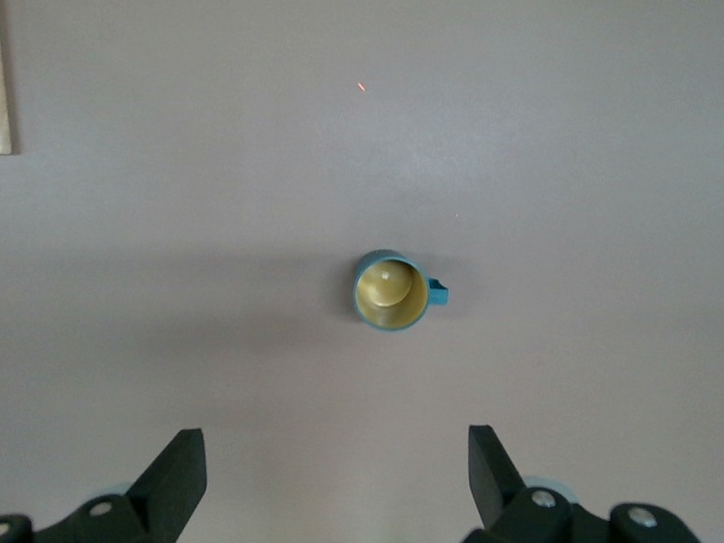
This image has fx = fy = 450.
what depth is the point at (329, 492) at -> 61.7 cm
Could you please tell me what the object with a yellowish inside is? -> It is a mug with a blue-teal outside and a handle.
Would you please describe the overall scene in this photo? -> A mug sits near the middle of a plain, pale grey surface, seen from above. Two dark gripper fingers reach in from the bottom corners, and part of a light-coloured object shows at the left edge.
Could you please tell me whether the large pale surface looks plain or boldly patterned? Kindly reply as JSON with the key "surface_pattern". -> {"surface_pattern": "plain"}
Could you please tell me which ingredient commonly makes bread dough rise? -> Yeast
